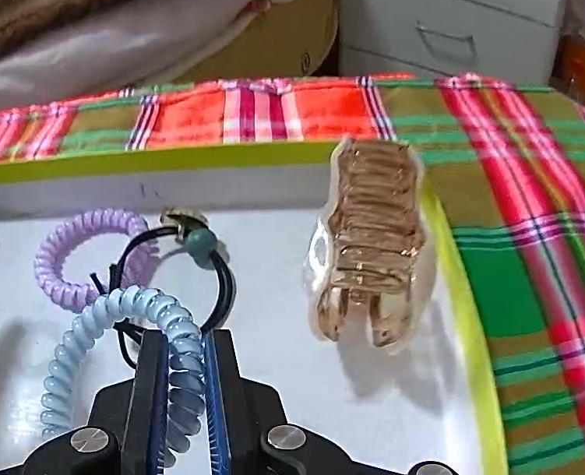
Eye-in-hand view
Distance of the surface at column 512, row 273 relative to the surface at column 226, row 59? Report lengths in metres. Roughly is fine.
0.54

What's the distance to the surface at column 26, row 344 from the camera position? Report lengths in metres. Roughly is fine.
0.16

Looking at this photo, what's the depth of the surface at column 458, row 439? Report lengths in metres. Roughly is fine.
0.14

Along the camera's optical axis, how much farther is the surface at column 507, row 139 than the surface at column 43, row 249? Report lengths in metres. Roughly is fine.
0.07

What depth would a depth sensor at the camera report for the surface at column 512, row 273? Report lengths in metres. Roughly is fine.
0.20

